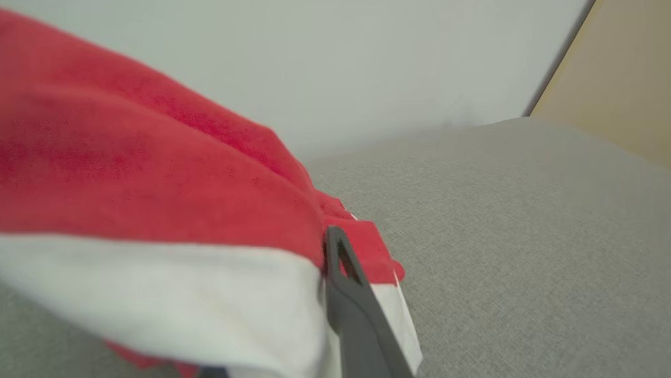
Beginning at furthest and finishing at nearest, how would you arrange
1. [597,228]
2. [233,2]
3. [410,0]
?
1. [410,0]
2. [233,2]
3. [597,228]

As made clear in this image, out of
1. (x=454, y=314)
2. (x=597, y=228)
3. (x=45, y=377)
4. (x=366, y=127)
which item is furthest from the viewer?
(x=366, y=127)

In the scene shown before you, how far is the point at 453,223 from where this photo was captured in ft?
0.758

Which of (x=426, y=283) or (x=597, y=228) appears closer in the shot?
(x=426, y=283)

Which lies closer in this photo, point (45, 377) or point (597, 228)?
point (45, 377)

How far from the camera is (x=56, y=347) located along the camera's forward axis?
0.123m

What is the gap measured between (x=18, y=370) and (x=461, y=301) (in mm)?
209

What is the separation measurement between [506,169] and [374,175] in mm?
140

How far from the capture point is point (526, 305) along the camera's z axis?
18.0 cm

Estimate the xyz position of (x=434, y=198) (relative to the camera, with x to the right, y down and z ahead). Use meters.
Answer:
(0.075, 0.007, 0.255)

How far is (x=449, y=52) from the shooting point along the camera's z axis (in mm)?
576

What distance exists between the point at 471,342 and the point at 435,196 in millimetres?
124

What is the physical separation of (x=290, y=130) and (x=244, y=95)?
93mm

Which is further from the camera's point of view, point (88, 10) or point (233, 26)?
point (233, 26)

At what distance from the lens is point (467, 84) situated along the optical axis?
65.2 cm

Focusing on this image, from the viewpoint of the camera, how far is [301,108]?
1.523 ft

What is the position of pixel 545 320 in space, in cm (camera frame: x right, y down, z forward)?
(11.3, 7.0, 17.4)

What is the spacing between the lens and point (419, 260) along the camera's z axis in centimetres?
19.4

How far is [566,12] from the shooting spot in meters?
0.703

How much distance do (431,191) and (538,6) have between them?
58.8 cm

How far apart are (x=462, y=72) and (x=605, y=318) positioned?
531 mm

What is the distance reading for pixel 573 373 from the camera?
0.494 ft

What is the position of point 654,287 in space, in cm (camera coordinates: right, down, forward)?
(20.9, 6.4, 21.2)
